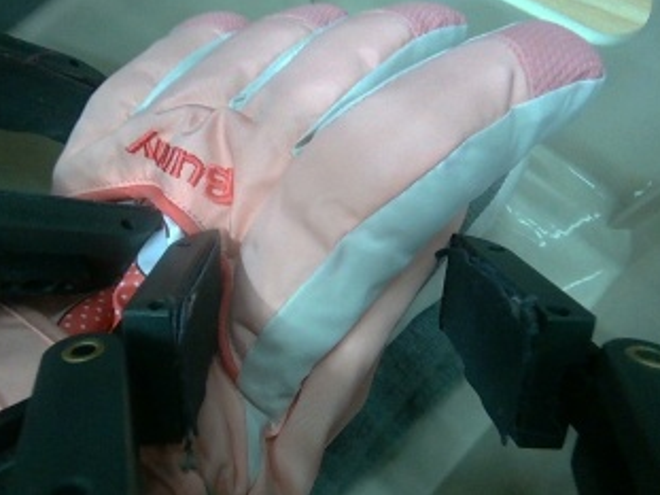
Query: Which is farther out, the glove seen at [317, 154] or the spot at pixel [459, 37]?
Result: spot at pixel [459, 37]
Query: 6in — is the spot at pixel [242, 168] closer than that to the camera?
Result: yep
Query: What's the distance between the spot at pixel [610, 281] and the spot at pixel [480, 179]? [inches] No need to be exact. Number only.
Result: 4
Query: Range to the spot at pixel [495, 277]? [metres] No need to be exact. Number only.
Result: 0.08
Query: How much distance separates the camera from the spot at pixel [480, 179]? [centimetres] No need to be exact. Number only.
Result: 8
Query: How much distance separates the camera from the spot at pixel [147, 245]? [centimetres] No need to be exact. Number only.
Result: 9
